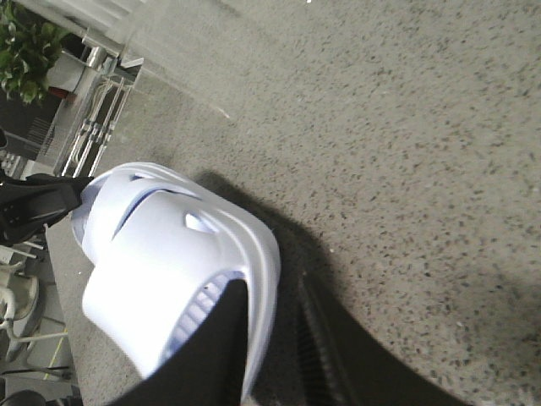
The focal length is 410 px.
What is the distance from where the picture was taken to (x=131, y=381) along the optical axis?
1.304 feet

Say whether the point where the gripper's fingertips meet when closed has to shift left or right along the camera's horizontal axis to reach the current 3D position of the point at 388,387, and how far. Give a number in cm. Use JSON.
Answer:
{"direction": "right", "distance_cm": 1.7}

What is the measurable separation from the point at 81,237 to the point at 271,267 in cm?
19.9

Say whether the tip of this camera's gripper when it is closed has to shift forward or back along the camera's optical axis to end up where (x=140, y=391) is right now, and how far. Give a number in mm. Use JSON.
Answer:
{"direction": "back", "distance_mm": 52}

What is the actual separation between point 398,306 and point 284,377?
0.264ft

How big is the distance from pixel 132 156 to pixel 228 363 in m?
0.577

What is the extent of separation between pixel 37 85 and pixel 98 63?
2.261 ft

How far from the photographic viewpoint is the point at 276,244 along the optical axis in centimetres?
26.4

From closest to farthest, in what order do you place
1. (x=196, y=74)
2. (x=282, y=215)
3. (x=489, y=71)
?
(x=489, y=71), (x=282, y=215), (x=196, y=74)

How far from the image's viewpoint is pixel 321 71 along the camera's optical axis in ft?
1.019

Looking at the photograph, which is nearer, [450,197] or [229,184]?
[450,197]

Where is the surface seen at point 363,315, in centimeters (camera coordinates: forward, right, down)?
(20.4, 4.4, 5.9)

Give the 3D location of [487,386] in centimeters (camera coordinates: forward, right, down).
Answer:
(15.3, 7.9, 7.1)

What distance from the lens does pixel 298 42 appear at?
0.353m

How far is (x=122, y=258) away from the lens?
0.870ft

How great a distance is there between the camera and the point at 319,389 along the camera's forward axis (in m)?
0.079

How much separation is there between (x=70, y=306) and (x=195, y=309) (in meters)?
0.493

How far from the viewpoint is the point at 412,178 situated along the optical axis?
8.33 inches

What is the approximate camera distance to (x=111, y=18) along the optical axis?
1342 millimetres

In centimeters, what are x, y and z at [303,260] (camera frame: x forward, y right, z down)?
(25.1, 1.8, 4.0)

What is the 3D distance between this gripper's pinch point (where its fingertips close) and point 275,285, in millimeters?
112

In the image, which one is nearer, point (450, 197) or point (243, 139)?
point (450, 197)

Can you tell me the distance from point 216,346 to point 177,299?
0.165 meters

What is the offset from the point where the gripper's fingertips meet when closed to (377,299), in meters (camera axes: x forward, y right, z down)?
(0.084, 0.050, 0.019)

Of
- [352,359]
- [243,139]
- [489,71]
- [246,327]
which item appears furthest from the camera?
[243,139]

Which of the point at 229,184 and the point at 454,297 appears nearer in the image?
the point at 454,297

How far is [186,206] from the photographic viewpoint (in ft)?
0.899
